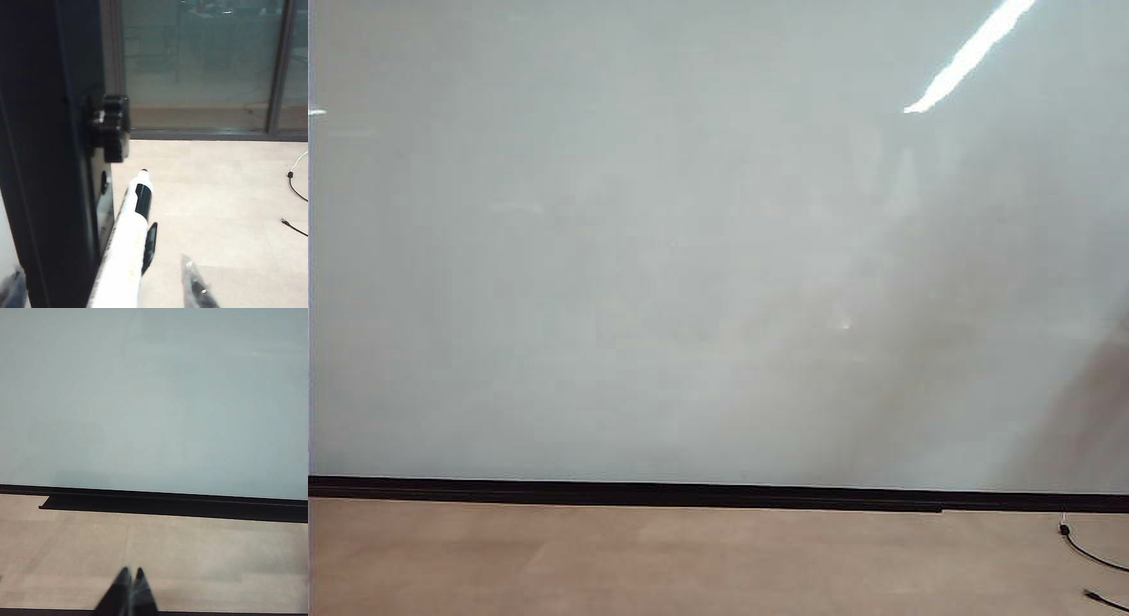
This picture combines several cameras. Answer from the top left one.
How far ahead of the fingertips, along the approach axis, is the pen at (122, 266)?
Depth-wise, along the approach, the pen at (122, 266) lies in front of the fingers by 0.6 centimeters.
How far is the pen at (122, 266) laterally from where the fingertips are?
The lateral shift required before the jaws line up with the pen at (122, 266) is 0.6 centimeters to the right.
